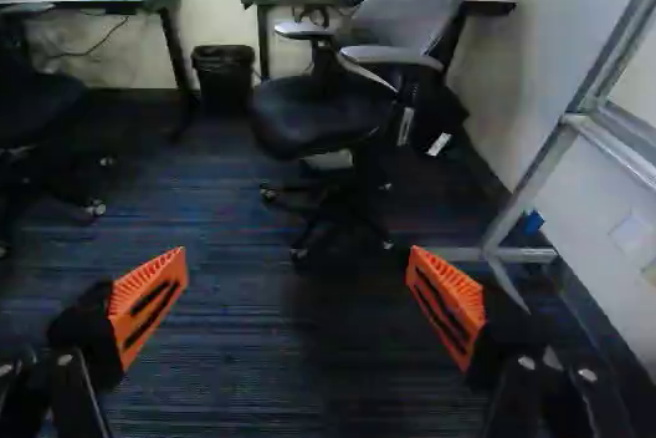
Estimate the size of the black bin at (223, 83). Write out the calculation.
Actual size ≈ 42.3 cm
Edges: (223, 45), (223, 113)
Size in the image = 113 − 45 = 68 px
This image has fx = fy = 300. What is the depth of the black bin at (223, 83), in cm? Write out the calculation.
Distance from the camera = focal length × actual size / size in the image = 300 × 42.3 / 68 = 186.6 cm
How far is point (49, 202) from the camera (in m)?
1.393
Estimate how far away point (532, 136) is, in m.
1.212
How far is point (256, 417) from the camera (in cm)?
79.2
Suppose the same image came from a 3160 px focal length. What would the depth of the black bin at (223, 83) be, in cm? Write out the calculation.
Distance from the camera = focal length × actual size / size in the image = 3160 × 42.3 / 68 = 1965.7 cm
